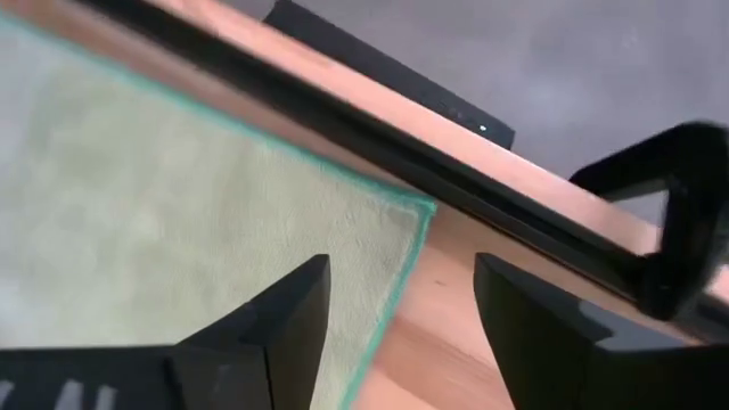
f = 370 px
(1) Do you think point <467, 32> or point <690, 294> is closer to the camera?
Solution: It's point <690, 294>.
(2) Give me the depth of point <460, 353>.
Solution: That's 19.7 centimetres.
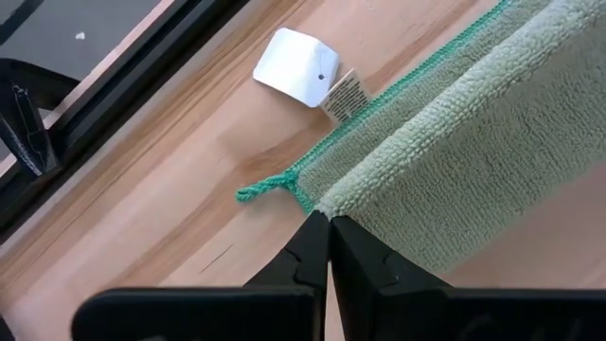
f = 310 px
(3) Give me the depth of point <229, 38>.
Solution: That's 18.4 centimetres.
